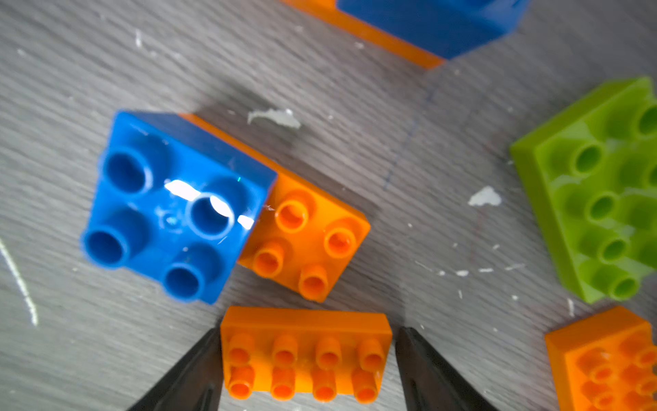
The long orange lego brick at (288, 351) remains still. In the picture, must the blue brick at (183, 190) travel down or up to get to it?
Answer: down
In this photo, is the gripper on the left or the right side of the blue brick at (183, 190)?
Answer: right
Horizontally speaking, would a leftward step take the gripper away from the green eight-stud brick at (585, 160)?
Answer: yes
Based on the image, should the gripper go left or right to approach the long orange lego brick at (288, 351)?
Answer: left
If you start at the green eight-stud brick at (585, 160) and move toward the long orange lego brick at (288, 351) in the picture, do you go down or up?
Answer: down
